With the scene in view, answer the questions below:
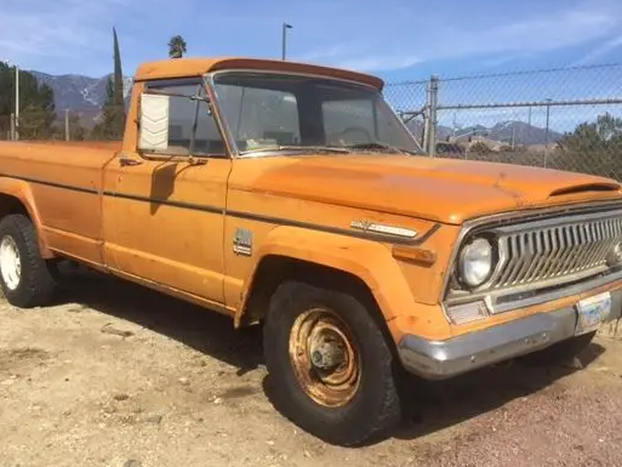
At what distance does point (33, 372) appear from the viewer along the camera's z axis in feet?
15.6

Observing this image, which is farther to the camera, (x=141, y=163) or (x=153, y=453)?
(x=141, y=163)

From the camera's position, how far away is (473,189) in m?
3.35

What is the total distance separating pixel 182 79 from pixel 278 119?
714 millimetres

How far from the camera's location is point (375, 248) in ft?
10.8

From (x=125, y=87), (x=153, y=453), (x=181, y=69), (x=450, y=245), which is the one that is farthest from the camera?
(x=125, y=87)

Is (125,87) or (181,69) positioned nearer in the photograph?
(181,69)

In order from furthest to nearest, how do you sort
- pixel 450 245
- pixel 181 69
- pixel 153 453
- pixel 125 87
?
pixel 125 87, pixel 181 69, pixel 153 453, pixel 450 245

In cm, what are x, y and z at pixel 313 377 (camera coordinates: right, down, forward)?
(1, 77, 386)

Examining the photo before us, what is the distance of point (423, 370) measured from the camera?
119 inches

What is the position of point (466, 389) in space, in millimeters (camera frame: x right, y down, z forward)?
(960, 968, 4476)

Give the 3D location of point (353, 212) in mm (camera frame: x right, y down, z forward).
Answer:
(201, -98, 3443)

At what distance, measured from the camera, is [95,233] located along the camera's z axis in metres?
5.34

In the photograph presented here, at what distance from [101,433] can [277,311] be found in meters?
1.12

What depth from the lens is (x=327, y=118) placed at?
15.8 ft

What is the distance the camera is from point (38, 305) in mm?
6395

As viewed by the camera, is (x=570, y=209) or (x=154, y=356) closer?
(x=570, y=209)

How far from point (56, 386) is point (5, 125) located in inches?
1050

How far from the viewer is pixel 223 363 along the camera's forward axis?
4989 millimetres

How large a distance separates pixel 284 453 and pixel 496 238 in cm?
149

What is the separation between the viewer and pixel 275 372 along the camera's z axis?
3.97 meters

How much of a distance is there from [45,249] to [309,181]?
3164 mm

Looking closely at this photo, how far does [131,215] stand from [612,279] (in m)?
3.06
